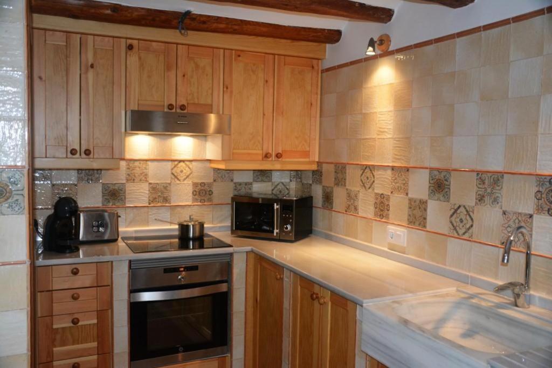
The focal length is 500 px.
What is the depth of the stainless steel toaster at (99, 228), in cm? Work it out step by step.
Edge pixels: (79, 226), (118, 226)
Physical size ≈ 24.9 cm
Size in the image = 118 - 79 = 39 px
Distance from the camera = focal length * physical size / size in the image = 500 * 24.9 / 39 = 319.2 cm
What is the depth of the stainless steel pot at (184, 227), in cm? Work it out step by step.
Edge pixels: (155, 219), (203, 237)
Physical size ≈ 34.6 cm
Size in the image = sqrt((203 - 155)^2 + (237 - 219)^2) = 51 px
Distance from the camera = focal length * physical size / size in the image = 500 * 34.6 / 51 = 339.2 cm
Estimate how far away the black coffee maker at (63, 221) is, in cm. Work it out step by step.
Edge pixels: (62, 196), (61, 253)
Physical size ≈ 32.4 cm
Size in the image = sqrt((62 - 61)^2 + (253 - 196)^2) = 57 px
Distance from the camera = focal length * physical size / size in the image = 500 * 32.4 / 57 = 284.2 cm
